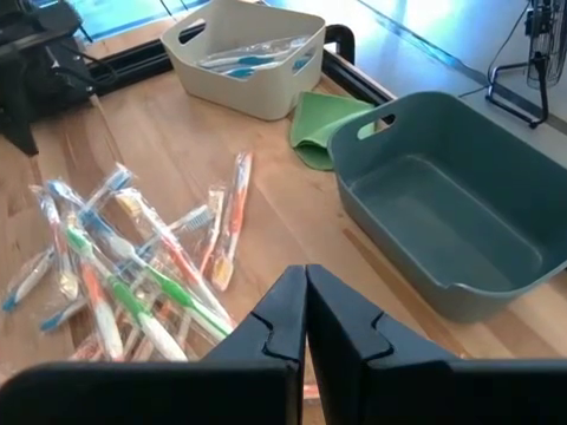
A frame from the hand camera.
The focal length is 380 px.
Give me the range from the camera to pixel (86, 354).
Answer:
~31.1 cm
Depth of pixel (20, 289) from the viewer?
Answer:
~36.2 cm
What depth would a depth sensor at the camera report for pixel (36, 210)?
Answer:
~43.1 cm
How far away does pixel (432, 282) sit from the point where this was shot?
Answer:
~28.5 cm
What's the camera's distance to pixel (312, 260)?
Answer:
~36.3 cm
Estimate the distance from the camera to pixel (154, 246).
Answer:
~35.4 cm
Let me know the depth of pixel (10, 353).
Answer:
~32.6 cm
Checking: how far is pixel (432, 282) from pixel (36, 210)?
Answer:
~42.6 cm
